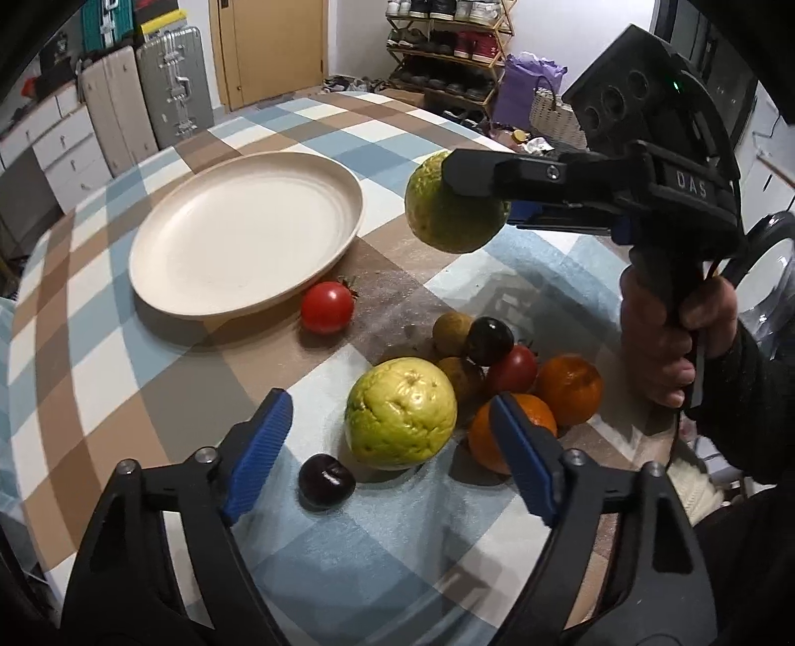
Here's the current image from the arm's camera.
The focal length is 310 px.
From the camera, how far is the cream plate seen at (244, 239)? 21.9 centimetres
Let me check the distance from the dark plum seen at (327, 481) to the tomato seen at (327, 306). 8.9 centimetres
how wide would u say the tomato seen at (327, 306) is 3.0 centimetres
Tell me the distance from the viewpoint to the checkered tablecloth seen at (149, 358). 15.8 centimetres
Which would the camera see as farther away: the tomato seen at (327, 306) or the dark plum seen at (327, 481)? the tomato
